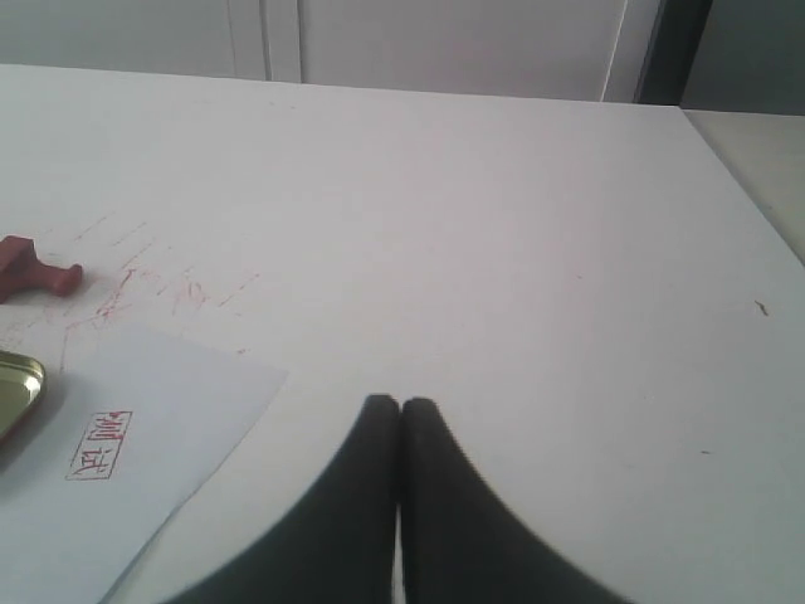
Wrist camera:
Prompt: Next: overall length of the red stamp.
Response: 3.7 centimeters

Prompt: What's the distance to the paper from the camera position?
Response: 31.5 centimeters

